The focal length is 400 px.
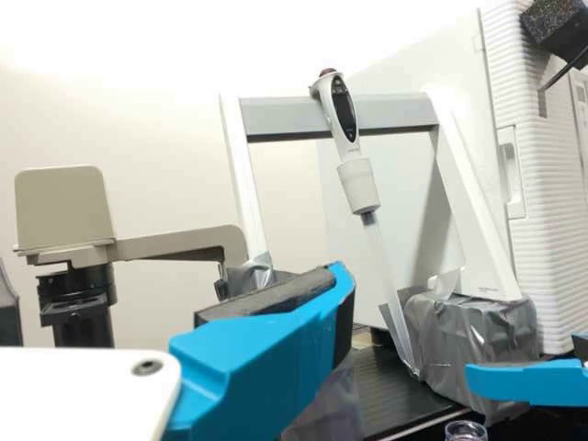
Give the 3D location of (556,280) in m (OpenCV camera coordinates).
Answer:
(0.308, 0.071, 0.477)

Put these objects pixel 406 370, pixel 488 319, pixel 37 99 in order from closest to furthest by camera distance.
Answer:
pixel 488 319 → pixel 406 370 → pixel 37 99

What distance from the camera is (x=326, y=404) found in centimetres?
39.4

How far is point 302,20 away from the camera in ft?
4.15

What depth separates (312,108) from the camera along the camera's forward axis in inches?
18.90

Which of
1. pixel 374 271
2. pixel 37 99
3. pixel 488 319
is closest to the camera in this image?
pixel 488 319

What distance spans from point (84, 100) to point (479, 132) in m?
0.98

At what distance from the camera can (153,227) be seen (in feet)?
3.61

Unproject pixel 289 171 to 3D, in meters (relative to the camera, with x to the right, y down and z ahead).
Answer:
(-0.013, -0.156, 1.263)

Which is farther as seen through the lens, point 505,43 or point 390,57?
point 390,57

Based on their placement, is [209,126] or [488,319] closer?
[488,319]

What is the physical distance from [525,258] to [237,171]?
0.36 meters

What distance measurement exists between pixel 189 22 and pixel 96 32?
25.2cm

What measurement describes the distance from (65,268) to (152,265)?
32.64 inches

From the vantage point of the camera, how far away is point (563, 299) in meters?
0.48

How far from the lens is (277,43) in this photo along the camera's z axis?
124.0 cm

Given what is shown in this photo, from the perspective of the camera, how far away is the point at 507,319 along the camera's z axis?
1.463ft

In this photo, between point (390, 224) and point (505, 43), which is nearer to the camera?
point (505, 43)

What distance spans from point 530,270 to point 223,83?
971 millimetres

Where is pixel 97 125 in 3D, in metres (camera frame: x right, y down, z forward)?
(-0.518, -0.252, 1.069)

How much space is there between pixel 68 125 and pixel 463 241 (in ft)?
3.29

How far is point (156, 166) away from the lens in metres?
1.11

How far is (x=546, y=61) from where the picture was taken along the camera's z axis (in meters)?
0.50
